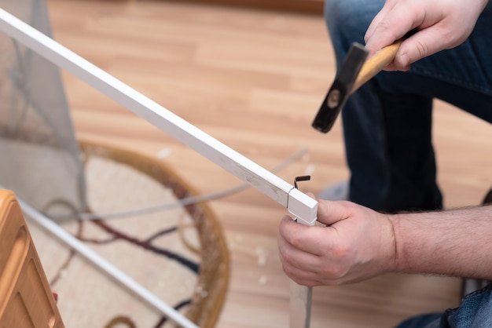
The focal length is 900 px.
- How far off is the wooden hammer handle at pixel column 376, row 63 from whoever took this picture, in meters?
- 0.943 meters
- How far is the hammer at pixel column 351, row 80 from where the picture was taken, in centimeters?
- 86.7 centimeters
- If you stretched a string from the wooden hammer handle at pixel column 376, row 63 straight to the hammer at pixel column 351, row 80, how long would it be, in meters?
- 0.088 meters
